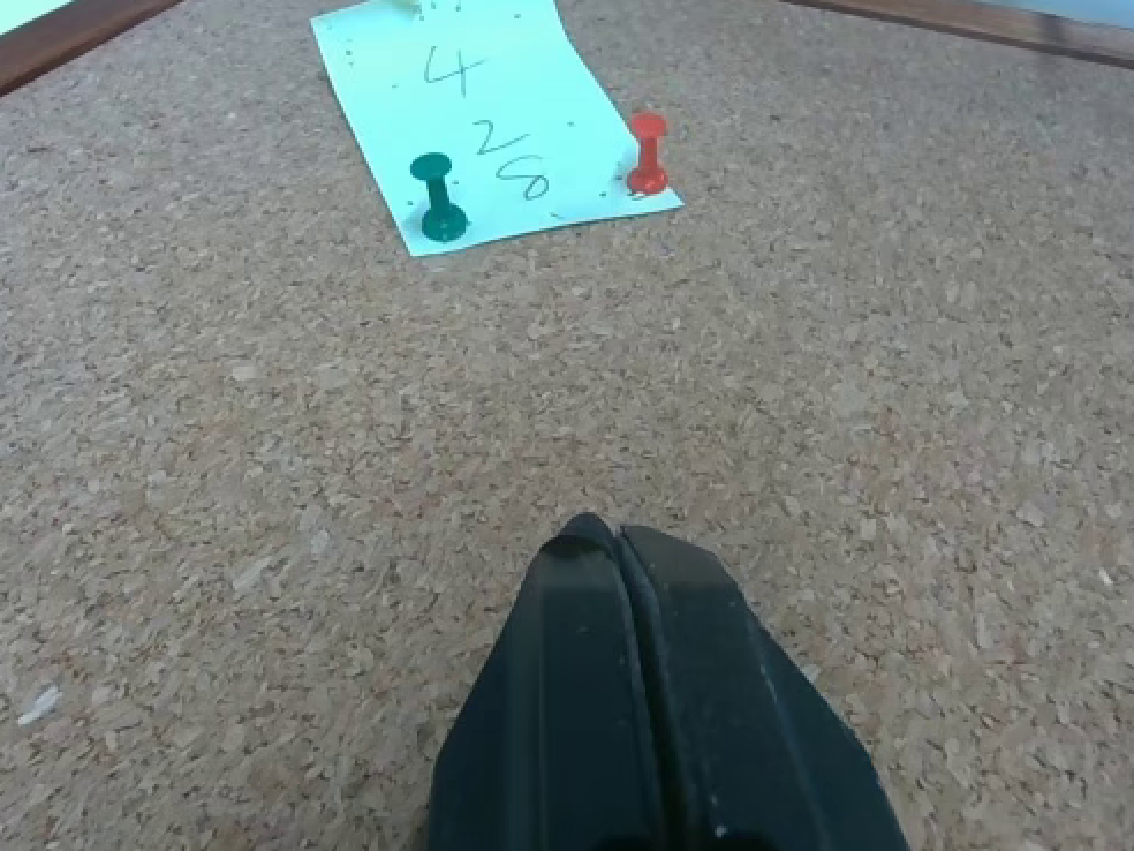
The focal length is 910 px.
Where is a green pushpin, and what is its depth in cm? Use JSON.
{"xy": [436, 194], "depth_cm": 15.1}
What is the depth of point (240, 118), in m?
0.178
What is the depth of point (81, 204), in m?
0.156
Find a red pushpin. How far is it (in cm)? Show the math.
Location: (648, 155)
Opposite edges: (647, 111), (647, 194)
Span in pixels = 194 − 111 = 83 px
Physical span ≈ 1.5 cm
Distance from the camera = focal length × physical span / span in pixels = 910 × 1.5 / 83 = 16.4 cm
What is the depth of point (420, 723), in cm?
9.4
